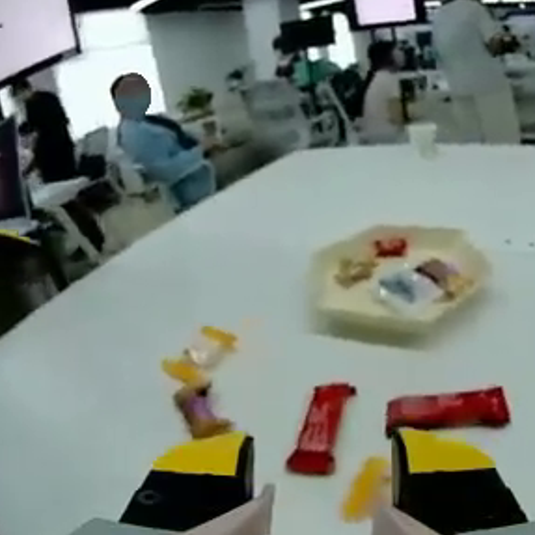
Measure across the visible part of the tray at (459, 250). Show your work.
Real span ≈ 19.9 cm
Opposite edges: (310, 280), (487, 280)
Span in the image = 487 - 310 = 177 px
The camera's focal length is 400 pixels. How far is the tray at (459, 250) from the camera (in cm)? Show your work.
Distance = focal length × real span / span in the image = 400 × 19.9 / 177 = 45.0 cm
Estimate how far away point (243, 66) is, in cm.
585.0
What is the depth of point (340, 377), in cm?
34.0
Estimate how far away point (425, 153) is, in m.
0.921
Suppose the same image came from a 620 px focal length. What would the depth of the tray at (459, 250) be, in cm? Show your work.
Distance = focal length × real span / span in the image = 620 × 19.9 / 177 = 69.7 cm
